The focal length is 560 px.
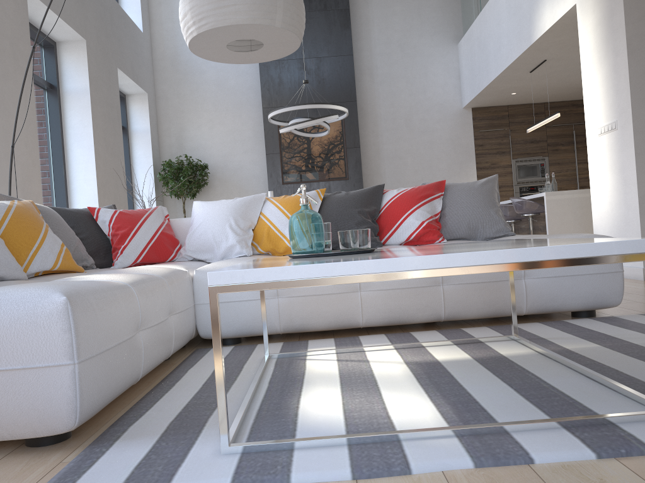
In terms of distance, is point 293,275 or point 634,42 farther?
point 634,42

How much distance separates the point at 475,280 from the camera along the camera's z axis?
278 centimetres

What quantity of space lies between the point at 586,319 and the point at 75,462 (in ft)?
7.75

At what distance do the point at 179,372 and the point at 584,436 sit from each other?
1532 mm

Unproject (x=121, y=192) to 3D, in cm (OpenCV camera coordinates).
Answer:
(-258, -63, 717)

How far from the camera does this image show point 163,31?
9.14 metres

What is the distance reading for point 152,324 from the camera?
2.06 m

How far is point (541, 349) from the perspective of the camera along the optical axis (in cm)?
210

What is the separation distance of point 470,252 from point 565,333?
140 centimetres

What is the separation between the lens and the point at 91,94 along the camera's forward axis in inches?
253

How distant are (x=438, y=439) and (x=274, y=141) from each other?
7.87 meters

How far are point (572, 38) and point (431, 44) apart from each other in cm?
339

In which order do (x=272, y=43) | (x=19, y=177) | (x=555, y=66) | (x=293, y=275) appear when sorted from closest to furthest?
(x=293, y=275), (x=272, y=43), (x=19, y=177), (x=555, y=66)

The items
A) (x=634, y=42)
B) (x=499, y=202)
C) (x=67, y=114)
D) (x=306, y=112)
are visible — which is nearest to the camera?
(x=499, y=202)

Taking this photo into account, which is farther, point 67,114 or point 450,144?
point 450,144

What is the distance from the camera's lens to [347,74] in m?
8.84

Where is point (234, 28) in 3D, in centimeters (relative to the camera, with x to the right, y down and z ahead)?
(-39, -94, 246)

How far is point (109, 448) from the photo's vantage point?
4.67 ft

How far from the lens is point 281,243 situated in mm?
3378

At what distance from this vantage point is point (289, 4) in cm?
250

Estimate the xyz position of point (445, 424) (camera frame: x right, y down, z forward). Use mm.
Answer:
(309, 462, 1409)

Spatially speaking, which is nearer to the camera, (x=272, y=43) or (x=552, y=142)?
(x=272, y=43)

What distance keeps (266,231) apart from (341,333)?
0.83 meters
